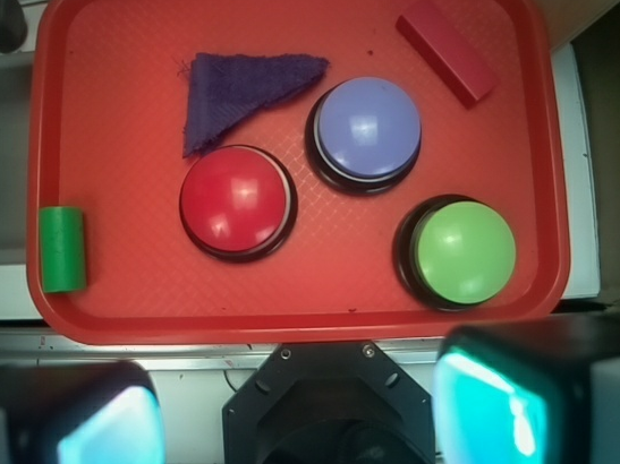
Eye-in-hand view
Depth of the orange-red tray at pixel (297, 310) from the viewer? 27.7 cm
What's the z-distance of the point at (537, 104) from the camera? 29.5 cm
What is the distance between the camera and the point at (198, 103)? 27.7 cm
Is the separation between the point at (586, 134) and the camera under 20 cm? no
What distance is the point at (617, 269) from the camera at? 28.7 cm
